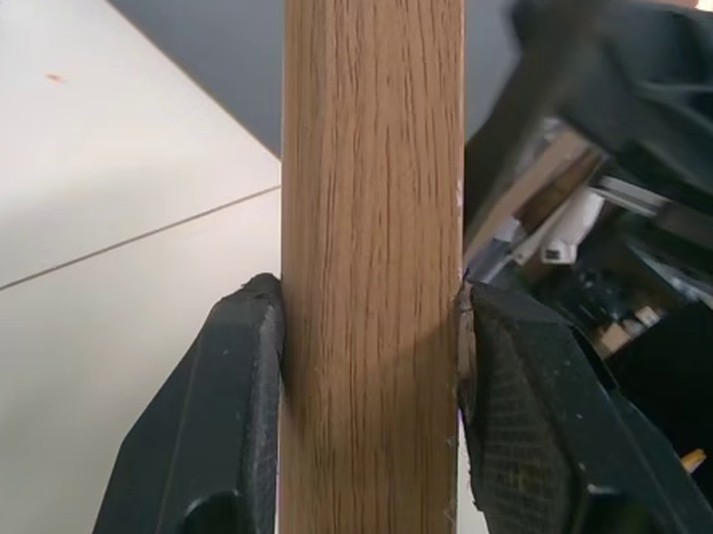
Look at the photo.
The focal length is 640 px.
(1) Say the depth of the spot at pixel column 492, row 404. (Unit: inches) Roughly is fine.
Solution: 3
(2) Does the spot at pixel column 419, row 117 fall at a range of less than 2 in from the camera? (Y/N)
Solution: N
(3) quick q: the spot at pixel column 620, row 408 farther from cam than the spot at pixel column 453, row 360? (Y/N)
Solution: N
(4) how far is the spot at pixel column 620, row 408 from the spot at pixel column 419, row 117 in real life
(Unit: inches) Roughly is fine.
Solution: 2
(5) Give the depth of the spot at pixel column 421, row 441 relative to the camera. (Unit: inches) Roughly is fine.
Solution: 4
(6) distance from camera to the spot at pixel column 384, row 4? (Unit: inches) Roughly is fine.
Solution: 4
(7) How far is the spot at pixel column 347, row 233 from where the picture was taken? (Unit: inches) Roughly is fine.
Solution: 4
